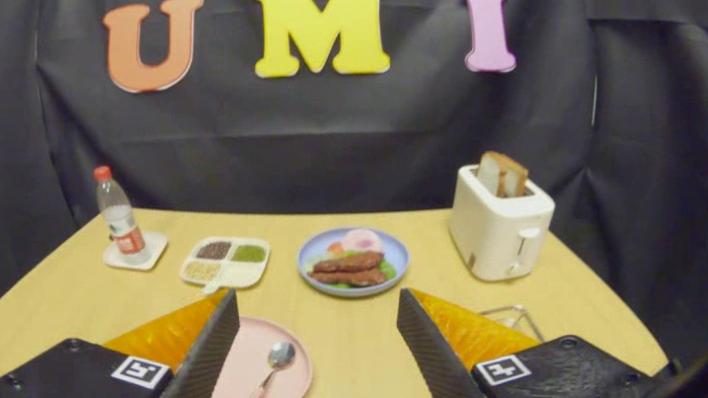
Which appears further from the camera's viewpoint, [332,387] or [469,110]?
[469,110]

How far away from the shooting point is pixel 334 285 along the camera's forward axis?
0.51 metres

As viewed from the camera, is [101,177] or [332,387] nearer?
[332,387]

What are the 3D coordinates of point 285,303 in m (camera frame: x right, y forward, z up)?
(-0.106, 0.489, -0.200)

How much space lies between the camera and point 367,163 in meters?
0.85

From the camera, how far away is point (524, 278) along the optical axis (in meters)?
0.51

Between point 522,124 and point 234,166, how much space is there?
0.85 meters

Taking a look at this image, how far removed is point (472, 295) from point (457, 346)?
0.44 metres

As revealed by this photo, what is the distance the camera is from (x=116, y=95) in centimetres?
67.2

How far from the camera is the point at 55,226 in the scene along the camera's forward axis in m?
0.72

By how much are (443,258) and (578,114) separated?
2.381ft

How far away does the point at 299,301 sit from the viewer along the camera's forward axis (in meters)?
0.49

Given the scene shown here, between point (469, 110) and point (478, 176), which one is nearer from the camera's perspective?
point (478, 176)

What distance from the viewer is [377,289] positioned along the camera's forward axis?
1.612 feet

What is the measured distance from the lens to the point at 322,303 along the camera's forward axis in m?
0.49

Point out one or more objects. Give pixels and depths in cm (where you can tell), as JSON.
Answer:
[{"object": "white divided tray", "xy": [225, 260], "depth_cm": 55.9}, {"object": "wire cutlery holder", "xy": [516, 313]}, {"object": "water bottle", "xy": [118, 216]}, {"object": "pink plate", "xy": [273, 390], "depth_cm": 31.5}, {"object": "white toaster", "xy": [499, 221], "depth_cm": 46.1}, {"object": "table", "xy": [360, 384], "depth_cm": 33.9}]

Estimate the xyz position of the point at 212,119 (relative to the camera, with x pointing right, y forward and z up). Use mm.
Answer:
(-369, 752, 231)

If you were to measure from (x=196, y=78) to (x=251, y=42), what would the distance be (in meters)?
0.18
